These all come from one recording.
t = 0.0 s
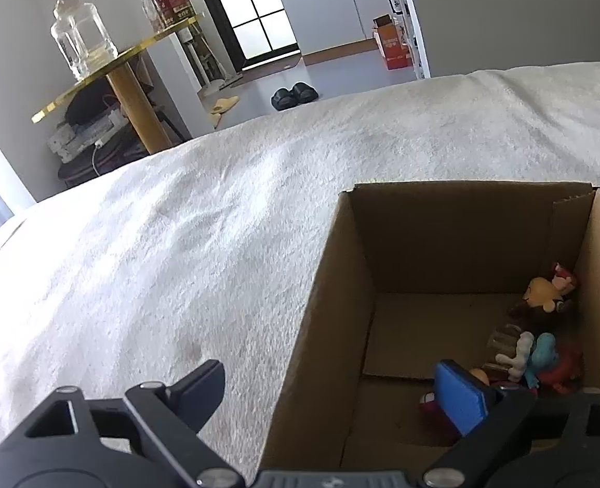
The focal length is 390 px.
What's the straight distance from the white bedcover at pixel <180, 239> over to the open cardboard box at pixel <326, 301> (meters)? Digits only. 0.317
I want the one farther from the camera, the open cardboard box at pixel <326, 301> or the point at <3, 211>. point at <3, 211>
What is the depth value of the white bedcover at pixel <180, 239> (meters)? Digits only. 0.449
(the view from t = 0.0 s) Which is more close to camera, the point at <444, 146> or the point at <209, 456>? point at <209, 456>
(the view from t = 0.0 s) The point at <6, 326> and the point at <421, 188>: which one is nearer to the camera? point at <421, 188>
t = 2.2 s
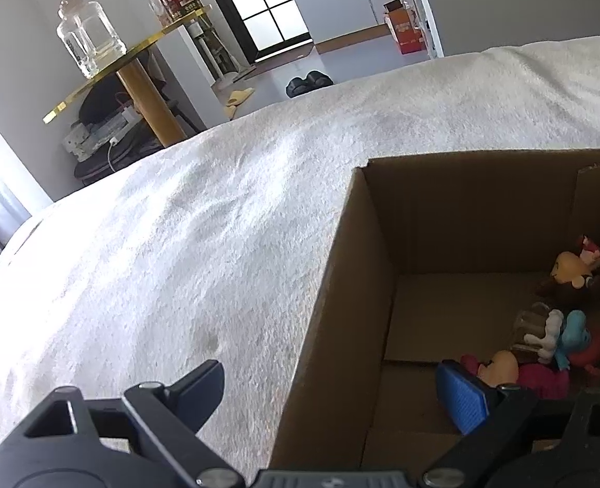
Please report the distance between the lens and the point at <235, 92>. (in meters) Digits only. 2.390
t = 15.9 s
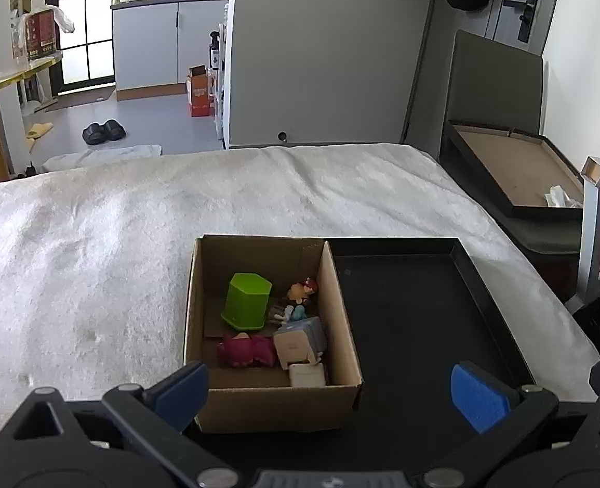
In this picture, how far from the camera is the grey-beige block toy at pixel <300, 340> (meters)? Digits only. 0.360
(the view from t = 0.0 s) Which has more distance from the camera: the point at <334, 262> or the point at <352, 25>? point at <352, 25>
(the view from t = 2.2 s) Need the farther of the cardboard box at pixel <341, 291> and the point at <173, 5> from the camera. point at <173, 5>
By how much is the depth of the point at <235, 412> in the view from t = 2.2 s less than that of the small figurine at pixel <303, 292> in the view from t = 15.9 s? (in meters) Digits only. 0.204
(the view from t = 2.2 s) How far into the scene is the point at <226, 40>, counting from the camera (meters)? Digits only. 2.778
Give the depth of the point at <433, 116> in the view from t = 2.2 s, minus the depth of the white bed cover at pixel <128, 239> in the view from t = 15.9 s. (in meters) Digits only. -0.138
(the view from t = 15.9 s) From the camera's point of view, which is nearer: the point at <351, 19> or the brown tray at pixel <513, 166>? brown tray at pixel <513, 166>
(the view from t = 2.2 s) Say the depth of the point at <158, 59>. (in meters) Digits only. 1.386
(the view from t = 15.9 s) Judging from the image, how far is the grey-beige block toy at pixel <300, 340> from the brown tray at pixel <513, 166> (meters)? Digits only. 0.770
